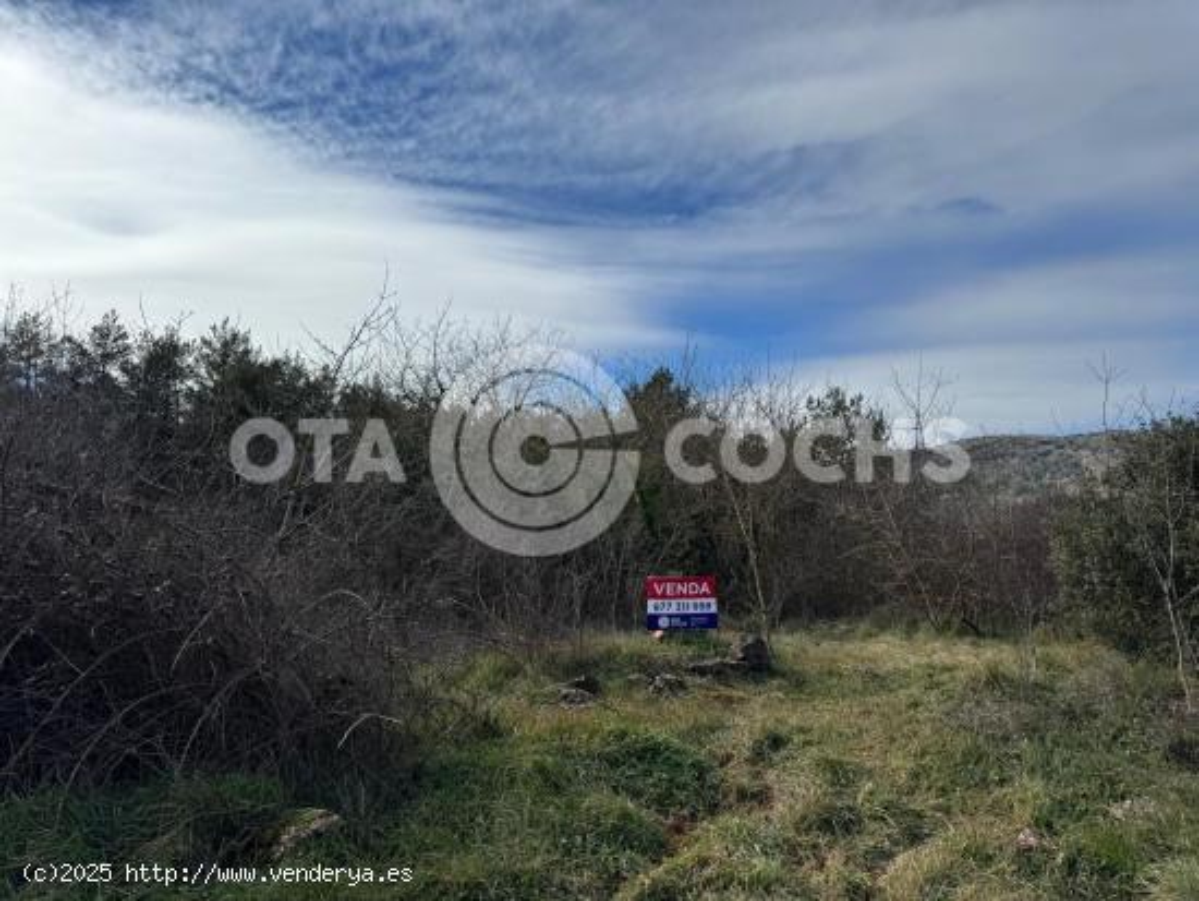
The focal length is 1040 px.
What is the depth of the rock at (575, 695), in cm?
681.6
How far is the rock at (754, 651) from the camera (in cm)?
794.5
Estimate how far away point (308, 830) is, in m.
4.074
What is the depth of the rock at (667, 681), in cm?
723.8
